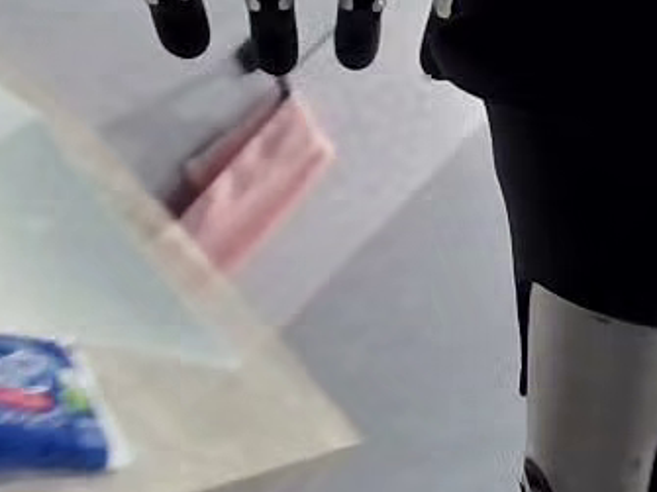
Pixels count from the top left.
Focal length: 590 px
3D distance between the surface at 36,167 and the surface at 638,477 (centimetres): 49.3
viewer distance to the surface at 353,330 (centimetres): 114.7
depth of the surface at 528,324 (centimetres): 9.1
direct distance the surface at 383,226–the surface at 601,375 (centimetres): 105.6
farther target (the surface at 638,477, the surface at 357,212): surface at 357,212
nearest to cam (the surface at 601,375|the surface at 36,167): surface at 601,375
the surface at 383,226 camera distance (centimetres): 113.5
